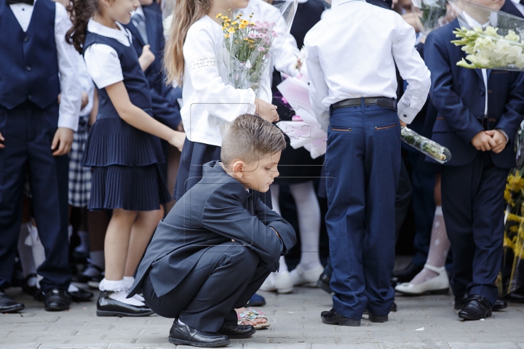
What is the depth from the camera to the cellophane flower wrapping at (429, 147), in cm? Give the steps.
Opposite edges: (400, 130), (450, 159)
True size parallel to the image plane ≈ 31.5 cm
Size in pixels = √((450 − 400)² + (159 − 130)²) = 58 px
Focal length ≈ 1330 px
Distance from the camera = focal length × true size ÷ size in pixels = 1330 × 31.5 ÷ 58 = 722.3 cm
